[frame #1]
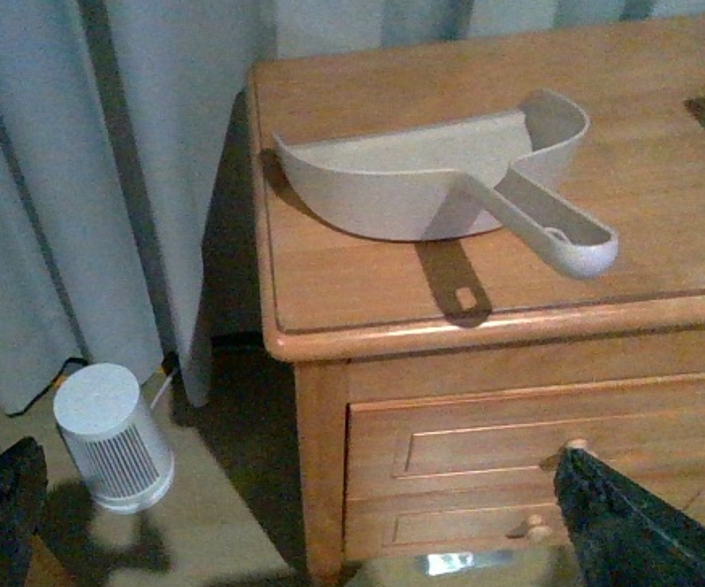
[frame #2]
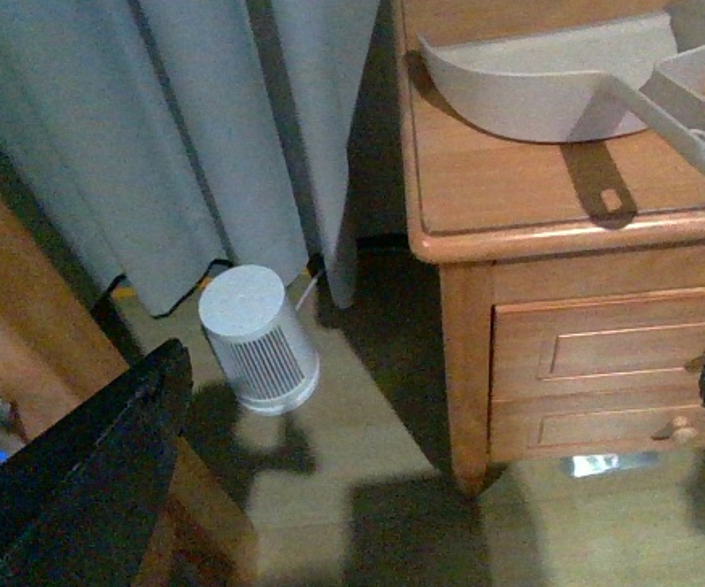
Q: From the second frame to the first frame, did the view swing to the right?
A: yes
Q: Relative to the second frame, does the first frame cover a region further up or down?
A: up
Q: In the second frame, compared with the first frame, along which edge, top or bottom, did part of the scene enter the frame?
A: bottom
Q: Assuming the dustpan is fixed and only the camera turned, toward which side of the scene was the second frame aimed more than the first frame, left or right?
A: left
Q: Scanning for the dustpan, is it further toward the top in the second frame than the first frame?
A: yes
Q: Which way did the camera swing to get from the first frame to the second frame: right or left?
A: left
